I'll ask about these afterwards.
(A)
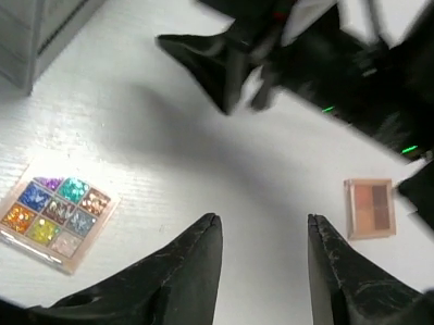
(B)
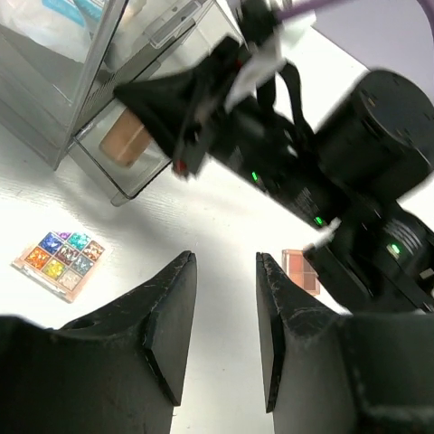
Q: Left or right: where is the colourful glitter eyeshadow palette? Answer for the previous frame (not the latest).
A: Left
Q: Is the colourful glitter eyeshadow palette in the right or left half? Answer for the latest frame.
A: Left
